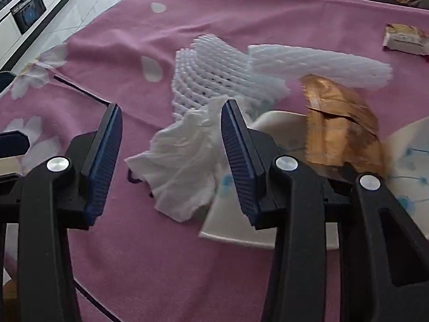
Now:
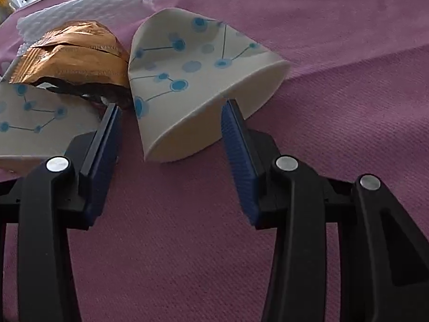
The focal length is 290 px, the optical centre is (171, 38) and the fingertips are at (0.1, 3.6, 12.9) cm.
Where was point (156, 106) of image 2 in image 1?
[420, 209]
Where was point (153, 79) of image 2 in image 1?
[418, 182]
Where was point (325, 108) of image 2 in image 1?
out of view
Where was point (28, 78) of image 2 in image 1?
[332, 160]
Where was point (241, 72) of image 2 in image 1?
out of view
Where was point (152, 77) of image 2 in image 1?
[416, 179]
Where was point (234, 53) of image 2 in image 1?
out of view
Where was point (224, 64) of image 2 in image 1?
out of view
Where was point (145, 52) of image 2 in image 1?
[412, 152]
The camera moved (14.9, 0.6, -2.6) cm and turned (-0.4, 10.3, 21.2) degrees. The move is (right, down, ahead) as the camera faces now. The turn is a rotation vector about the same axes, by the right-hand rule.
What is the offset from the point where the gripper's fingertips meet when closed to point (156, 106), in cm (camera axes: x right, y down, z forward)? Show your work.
In image 1: (420, 209)
Lens distortion: too large to triangulate
Depth by eye ≈ 13.9 cm
Right of the camera = (x - centre x) · depth / focal length = (156 - 171) · 13.9 / 290 = -0.7 cm
Down from the camera = (y - centre y) · depth / focal length = (106 - 38) · 13.9 / 290 = 3.3 cm
From the fingertips = (right, down, depth) - fingertips = (-0.7, 3.3, 13.9) - (0.1, 3.6, 12.9) = (-0.8, -0.3, 1.0) cm
Between the fingers? maybe
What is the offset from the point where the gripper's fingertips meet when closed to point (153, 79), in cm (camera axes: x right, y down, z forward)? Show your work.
In image 1: (418, 182)
Lens distortion: too large to triangulate
Depth by eye ≈ 15.3 cm
Right of the camera = (x - centre x) · depth / focal length = (153 - 171) · 15.3 / 290 = -0.9 cm
Down from the camera = (y - centre y) · depth / focal length = (79 - 38) · 15.3 / 290 = 2.2 cm
From the fingertips = (right, down, depth) - fingertips = (-0.9, 2.2, 15.3) - (0.1, 3.6, 12.9) = (-1.0, -1.4, 2.4) cm
Between the fingers? no
